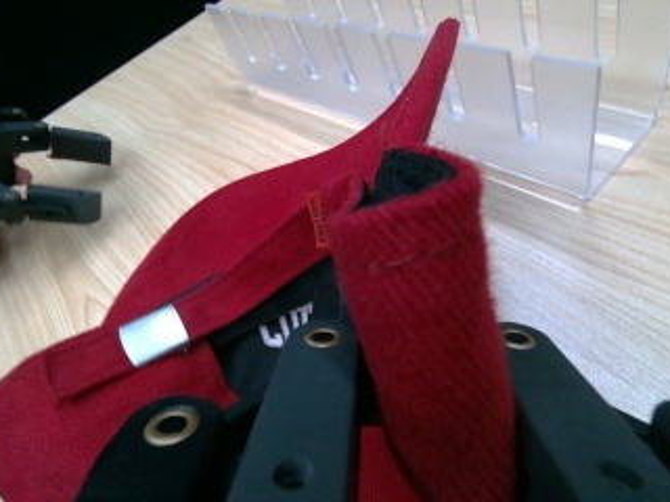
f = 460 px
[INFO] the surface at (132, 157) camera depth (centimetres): 36.7
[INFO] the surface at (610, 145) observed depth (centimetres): 21.1
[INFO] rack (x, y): (497, 84)
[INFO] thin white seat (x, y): not in view
